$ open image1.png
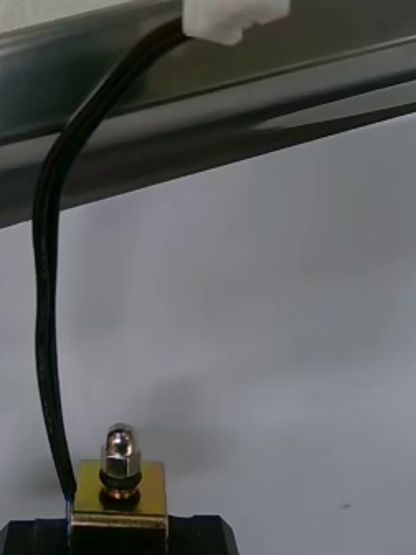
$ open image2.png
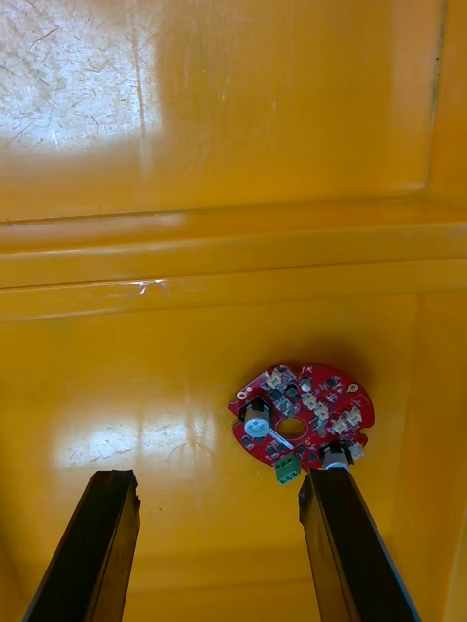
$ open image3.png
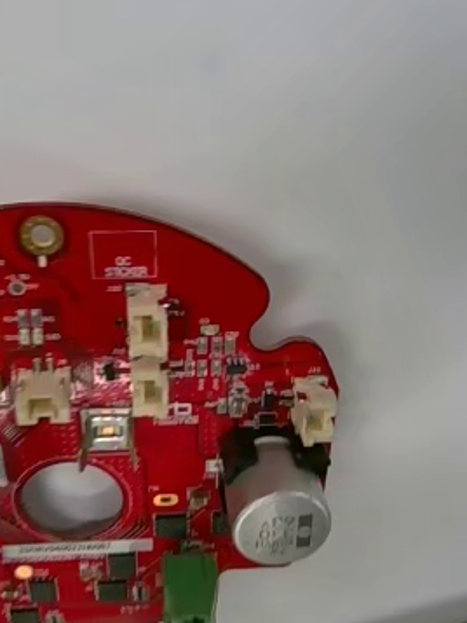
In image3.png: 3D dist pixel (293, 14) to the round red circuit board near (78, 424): 7.1 cm
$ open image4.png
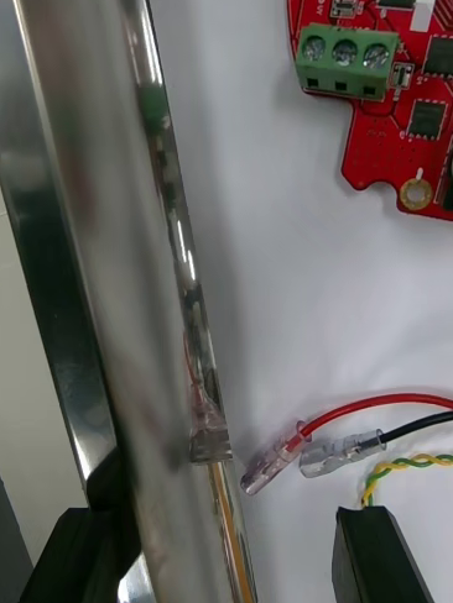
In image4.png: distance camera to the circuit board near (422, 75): 8.7 cm
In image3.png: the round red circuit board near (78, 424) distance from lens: 11.1 cm
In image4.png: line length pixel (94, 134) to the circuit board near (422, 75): 6.0 cm
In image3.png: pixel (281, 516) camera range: 10.5 cm
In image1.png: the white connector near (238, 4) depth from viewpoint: 7.4 cm
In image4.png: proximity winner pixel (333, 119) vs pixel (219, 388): pixel (333, 119)
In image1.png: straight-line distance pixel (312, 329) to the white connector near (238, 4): 6.1 cm
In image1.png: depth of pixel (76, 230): 10.3 cm
